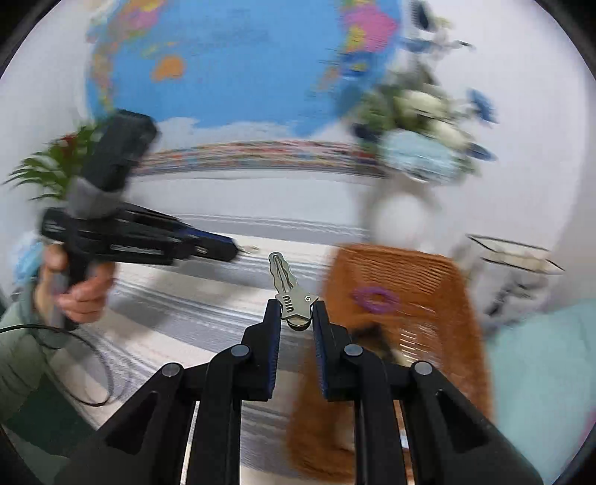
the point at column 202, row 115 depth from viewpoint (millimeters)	383
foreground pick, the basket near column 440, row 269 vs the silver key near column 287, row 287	silver key
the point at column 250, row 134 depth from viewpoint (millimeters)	396
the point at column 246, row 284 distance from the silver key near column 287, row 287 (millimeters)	238
